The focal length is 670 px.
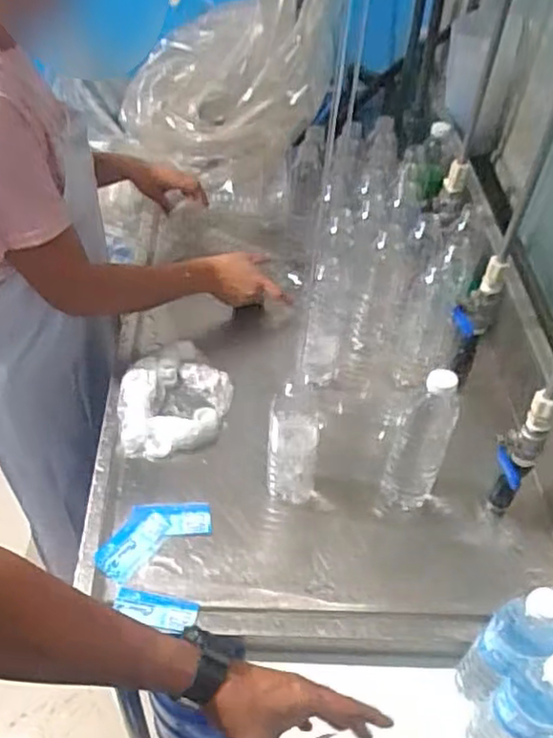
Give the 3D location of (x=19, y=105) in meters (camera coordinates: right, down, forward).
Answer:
(-0.332, -0.335, 0.879)

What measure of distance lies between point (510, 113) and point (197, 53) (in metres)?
0.663

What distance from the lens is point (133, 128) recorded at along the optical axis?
1.538 meters

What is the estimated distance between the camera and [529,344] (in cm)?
105.7

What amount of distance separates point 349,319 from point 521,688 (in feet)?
2.145

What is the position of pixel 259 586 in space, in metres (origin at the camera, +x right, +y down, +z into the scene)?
(-0.021, 0.268, 0.795)

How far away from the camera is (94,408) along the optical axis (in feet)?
3.736

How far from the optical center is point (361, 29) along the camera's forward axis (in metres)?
1.490

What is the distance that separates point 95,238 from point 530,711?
84.1cm

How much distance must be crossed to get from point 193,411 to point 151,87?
95.8 cm

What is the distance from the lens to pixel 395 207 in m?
1.107

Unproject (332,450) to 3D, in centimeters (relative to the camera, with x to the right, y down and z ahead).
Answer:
(8.1, 12.1, 98.7)

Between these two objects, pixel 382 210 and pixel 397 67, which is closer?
pixel 382 210

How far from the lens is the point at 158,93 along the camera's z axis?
163.6cm

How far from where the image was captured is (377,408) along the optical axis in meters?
1.052

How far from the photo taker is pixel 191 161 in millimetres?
1441

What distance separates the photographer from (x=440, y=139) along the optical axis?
4.449 feet

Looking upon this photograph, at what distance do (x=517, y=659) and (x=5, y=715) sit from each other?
4.554 feet

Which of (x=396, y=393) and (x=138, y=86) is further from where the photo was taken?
(x=138, y=86)

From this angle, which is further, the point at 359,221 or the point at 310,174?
the point at 310,174

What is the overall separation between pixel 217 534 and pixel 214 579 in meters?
0.081

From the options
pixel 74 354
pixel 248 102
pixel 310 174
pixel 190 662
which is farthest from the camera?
pixel 248 102

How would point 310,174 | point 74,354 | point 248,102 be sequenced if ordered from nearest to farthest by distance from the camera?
point 74,354, point 310,174, point 248,102
